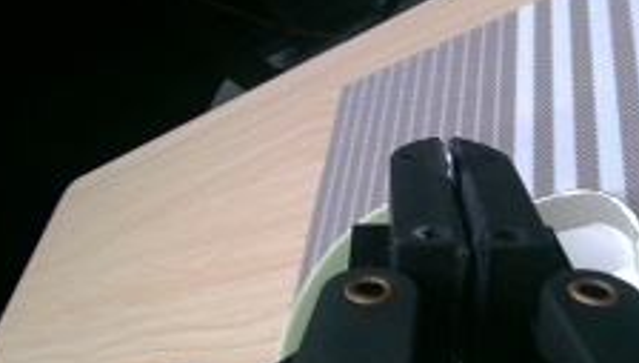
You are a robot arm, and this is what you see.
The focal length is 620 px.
The camera is separated from the spot at pixel (164, 61) by 65 in.
The camera is separated from the spot at pixel (92, 358) by 21 in.
The camera sees the spot at pixel (175, 18) at a depth of 64 in.
The spot at pixel (92, 358) and the spot at pixel (263, 352) are 9 in apart.
From the look of it, the spot at pixel (323, 138) is 18 in from the camera.
distance from the spot at pixel (323, 138) to the spot at pixel (164, 61) is roughly 52 in
Taking depth into account, the spot at pixel (175, 18) and the spot at pixel (617, 247) are 61 in apart.
Depth comparison of the spot at pixel (263, 352) and the spot at pixel (617, 247): the farther is the spot at pixel (263, 352).
